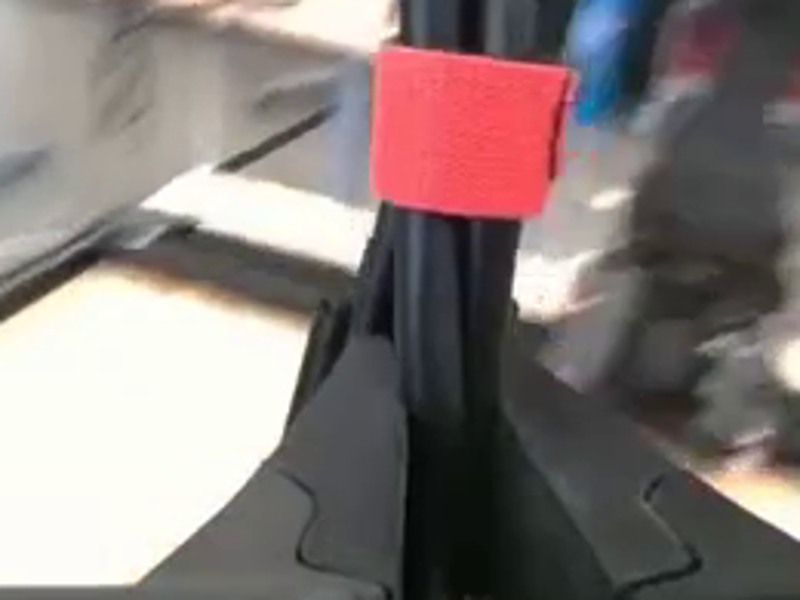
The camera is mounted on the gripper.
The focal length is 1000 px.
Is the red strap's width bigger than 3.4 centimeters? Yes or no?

No.

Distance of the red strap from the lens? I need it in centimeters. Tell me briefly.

Along the camera's viewing axis, the red strap is 8 centimeters out.

